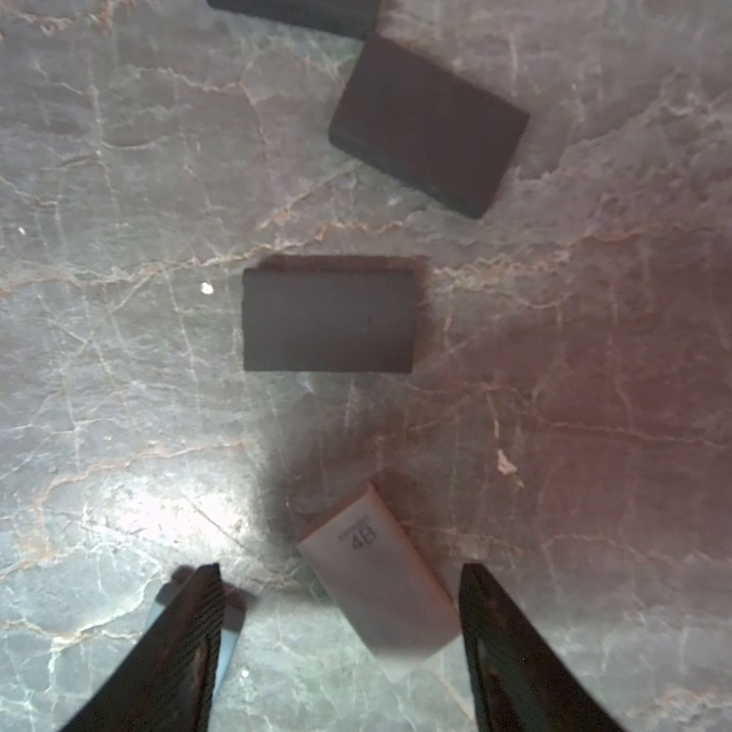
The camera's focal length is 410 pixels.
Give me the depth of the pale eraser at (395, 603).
The camera is 11.0 centimetres from the pale eraser at (395, 603).

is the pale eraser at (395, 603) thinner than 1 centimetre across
No

